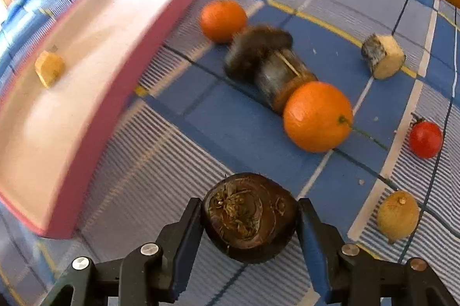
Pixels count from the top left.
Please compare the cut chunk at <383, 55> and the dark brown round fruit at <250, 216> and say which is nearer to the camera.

The dark brown round fruit

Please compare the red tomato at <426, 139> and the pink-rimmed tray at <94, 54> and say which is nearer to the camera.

The red tomato

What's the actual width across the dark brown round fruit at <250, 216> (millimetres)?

About 44 millimetres

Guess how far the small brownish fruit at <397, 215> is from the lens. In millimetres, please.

About 108 millimetres

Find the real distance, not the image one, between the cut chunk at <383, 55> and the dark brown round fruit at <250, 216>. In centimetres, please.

About 14.7 centimetres

